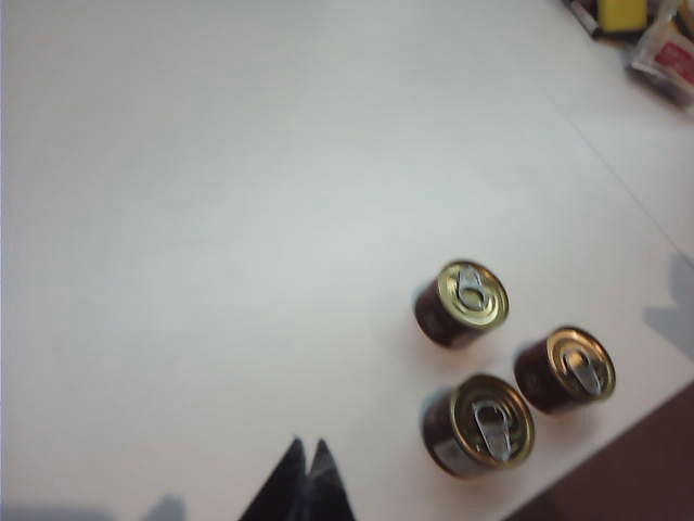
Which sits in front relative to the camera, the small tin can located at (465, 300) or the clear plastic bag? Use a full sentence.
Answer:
Comparing the small tin can located at (465, 300) and the clear plastic bag, the smaller distance from the camera belongs to the small tin can.
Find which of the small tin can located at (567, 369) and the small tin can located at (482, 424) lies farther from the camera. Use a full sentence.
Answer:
Of the pair the small tin can located at (567, 369) and the small tin can located at (482, 424), the one farther out is the small tin can located at (567, 369).
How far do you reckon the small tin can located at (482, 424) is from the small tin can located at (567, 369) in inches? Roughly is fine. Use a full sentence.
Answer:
The Euclidean distance from the small tin can located at (482, 424) to the small tin can located at (567, 369) measures 3 inches.
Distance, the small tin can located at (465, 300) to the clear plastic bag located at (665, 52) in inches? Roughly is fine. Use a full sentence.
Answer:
Between the small tin can located at (465, 300) and the clear plastic bag located at (665, 52), the distance is 23 inches.
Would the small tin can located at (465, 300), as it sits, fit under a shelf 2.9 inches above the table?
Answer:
Yes
